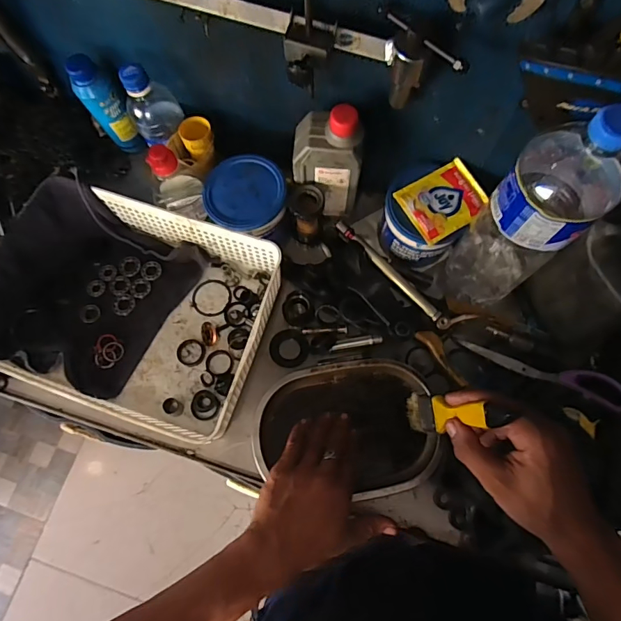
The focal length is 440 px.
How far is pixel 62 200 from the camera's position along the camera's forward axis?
22.51 inches

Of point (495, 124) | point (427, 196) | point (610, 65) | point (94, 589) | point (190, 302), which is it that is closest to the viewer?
point (610, 65)

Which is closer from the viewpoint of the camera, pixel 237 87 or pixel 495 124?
pixel 495 124

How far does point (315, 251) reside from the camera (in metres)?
0.64

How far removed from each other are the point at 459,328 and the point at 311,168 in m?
0.29

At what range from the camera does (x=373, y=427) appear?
1.771 feet

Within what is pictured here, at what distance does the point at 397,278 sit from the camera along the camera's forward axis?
0.57 meters

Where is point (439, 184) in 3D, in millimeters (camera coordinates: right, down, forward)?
(157, -154, 535)

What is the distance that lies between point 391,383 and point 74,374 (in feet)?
1.28

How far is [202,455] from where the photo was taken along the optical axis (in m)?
0.52

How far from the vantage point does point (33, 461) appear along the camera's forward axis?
1.33 meters

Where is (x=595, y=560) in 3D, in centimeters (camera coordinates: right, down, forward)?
(21.9, 19.2, 33.8)

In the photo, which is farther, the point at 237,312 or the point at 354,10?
the point at 237,312

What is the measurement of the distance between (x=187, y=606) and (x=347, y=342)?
0.32 metres

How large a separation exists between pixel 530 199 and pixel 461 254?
0.23 meters

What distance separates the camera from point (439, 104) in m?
0.47

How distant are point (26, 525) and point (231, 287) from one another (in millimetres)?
1186

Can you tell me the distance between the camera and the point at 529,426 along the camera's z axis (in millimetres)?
357

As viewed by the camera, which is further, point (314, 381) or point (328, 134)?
point (314, 381)

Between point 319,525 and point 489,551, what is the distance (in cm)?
19.4

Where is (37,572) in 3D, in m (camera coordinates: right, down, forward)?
(-0.777, 0.747, 1.253)

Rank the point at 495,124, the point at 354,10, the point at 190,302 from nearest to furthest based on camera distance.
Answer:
the point at 354,10
the point at 495,124
the point at 190,302

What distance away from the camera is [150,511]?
131.0cm
